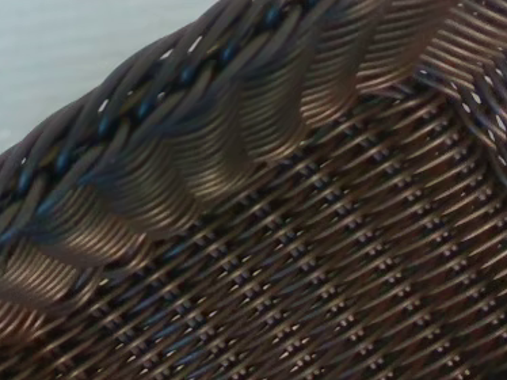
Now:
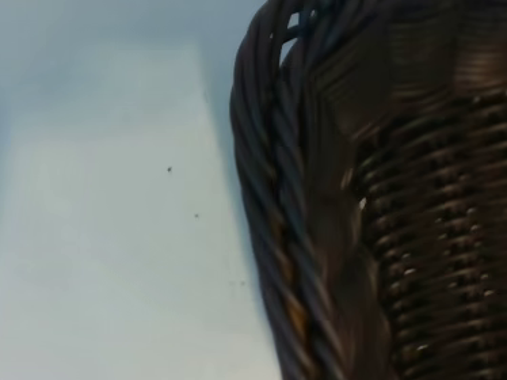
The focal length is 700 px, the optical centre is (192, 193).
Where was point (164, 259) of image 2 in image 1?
out of view
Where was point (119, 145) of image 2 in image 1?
out of view
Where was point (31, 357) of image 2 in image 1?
out of view
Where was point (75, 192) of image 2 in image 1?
out of view
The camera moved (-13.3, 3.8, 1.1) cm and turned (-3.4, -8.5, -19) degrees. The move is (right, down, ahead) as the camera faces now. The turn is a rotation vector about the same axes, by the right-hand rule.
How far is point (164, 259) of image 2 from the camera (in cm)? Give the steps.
Same point in image 1: out of view, so can't triangulate
Estimated depth ≈ 26.7 cm
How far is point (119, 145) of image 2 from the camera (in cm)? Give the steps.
Same point in image 1: out of view, so can't triangulate
Estimated depth ≈ 26.4 cm
